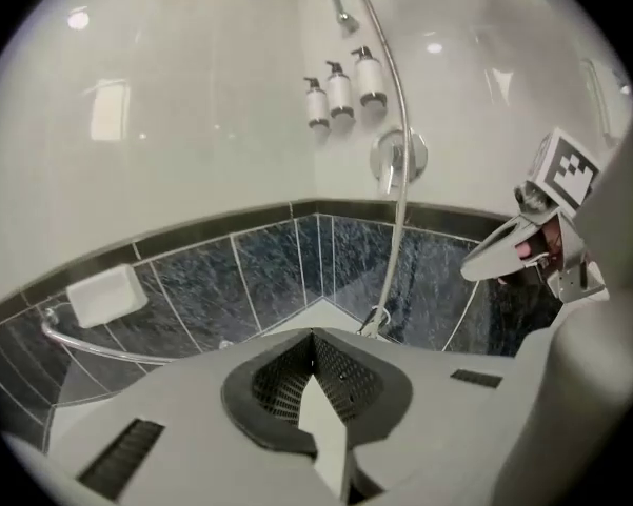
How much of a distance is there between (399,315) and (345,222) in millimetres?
355

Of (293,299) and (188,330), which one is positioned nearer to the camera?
(188,330)

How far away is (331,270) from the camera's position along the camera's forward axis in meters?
0.68

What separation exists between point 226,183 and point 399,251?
0.51 m

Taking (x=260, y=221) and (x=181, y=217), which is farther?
(x=260, y=221)

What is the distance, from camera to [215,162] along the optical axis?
33.8 cm

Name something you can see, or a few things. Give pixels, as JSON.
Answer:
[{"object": "small chrome fitting", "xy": [342, 16]}]

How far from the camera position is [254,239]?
0.48 m

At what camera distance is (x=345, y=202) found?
49.3cm

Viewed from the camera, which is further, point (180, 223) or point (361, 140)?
point (361, 140)

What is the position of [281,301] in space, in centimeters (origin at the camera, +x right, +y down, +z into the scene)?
(-13.9, 19.6, 62.1)

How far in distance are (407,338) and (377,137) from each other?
618mm

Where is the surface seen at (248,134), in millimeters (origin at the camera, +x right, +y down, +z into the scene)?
(-193, -339, 366)

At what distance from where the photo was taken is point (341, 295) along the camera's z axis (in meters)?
0.67

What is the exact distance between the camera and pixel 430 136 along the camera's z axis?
253 mm

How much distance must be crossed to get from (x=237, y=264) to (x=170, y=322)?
0.919 ft

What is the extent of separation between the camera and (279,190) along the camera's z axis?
0.49 m

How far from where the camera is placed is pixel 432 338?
395 mm
